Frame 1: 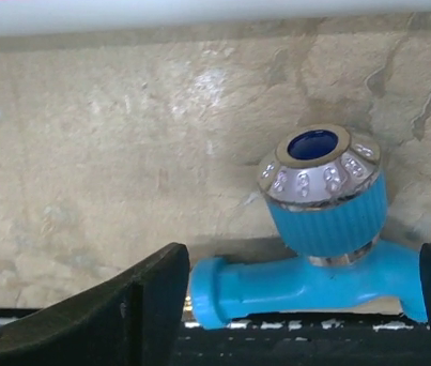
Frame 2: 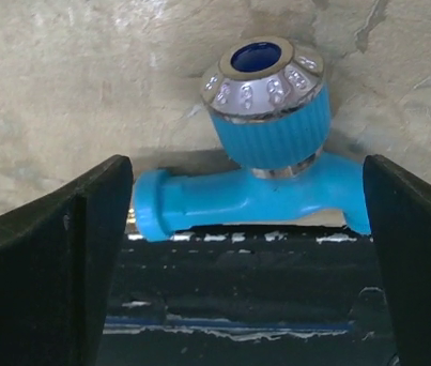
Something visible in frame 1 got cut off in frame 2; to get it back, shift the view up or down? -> Up
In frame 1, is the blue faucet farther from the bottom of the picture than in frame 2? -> No
